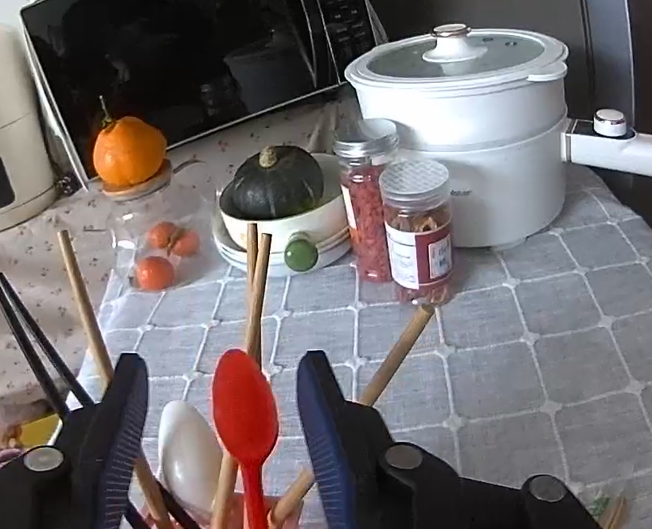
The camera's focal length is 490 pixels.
What's the depth to the surface at (491, 200)? Answer in a sentence. -> From the lens, the surface at (491, 200) is about 42.9 centimetres away.
What's the distance to the surface at (557, 218) from the camera position? Answer in a sentence. -> The surface at (557, 218) appears at a camera distance of 48.5 centimetres.
Q: distance between the surface at (408, 52) and the surface at (48, 431)? Answer in a sentence. -> distance from the surface at (408, 52) to the surface at (48, 431) is roughly 72.3 centimetres
For the log: distance between the surface at (491, 200) and the surface at (30, 446)? Answer in a sentence. -> distance from the surface at (491, 200) to the surface at (30, 446) is roughly 72.2 centimetres
What depth does the camera see the surface at (48, 453) at? Answer in a sentence. -> The scene depth at the surface at (48, 453) is 7.1 centimetres.
I need the actual distance from the surface at (48, 453) to the surface at (557, 218), not the on-screen one. Answer in a sentence. -> Measured point to point, the surface at (48, 453) and the surface at (557, 218) are 51.7 centimetres apart.
Depth check: is the surface at (48, 431) in front of the surface at (408, 52) from the camera's point of view? (Y/N) -> N
